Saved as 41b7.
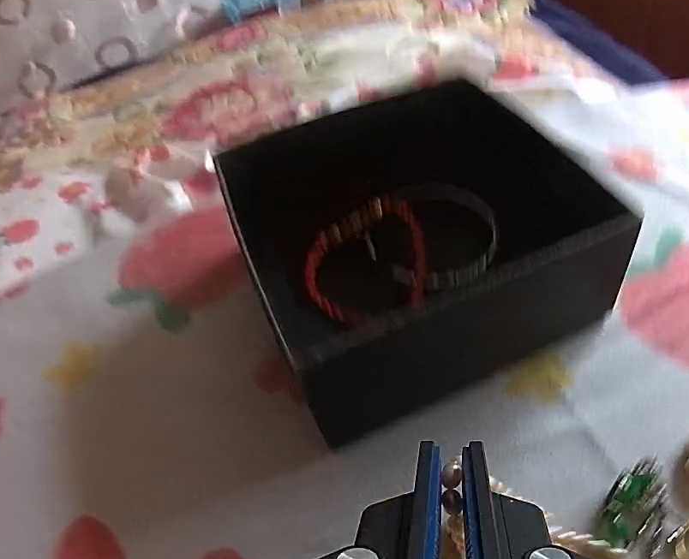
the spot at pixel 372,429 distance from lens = 18.1 cm
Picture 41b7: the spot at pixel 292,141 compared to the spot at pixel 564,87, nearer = the spot at pixel 292,141
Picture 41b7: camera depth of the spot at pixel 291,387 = 20.3 cm
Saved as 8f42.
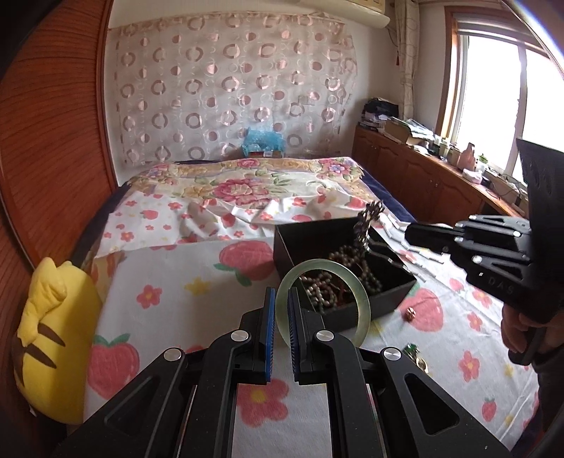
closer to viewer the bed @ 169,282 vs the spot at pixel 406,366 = the spot at pixel 406,366
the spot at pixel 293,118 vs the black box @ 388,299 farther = the spot at pixel 293,118
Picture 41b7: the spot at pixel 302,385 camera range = 14.6 cm
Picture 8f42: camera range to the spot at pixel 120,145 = 147.3 cm
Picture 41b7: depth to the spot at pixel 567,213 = 19.6 cm
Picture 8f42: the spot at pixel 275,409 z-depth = 14.6 cm
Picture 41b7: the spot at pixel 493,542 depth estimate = 7.7 cm
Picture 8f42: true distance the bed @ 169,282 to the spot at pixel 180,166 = 114.8 cm
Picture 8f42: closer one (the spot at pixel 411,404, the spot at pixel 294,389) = the spot at pixel 411,404
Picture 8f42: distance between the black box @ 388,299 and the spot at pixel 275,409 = 15.2 cm
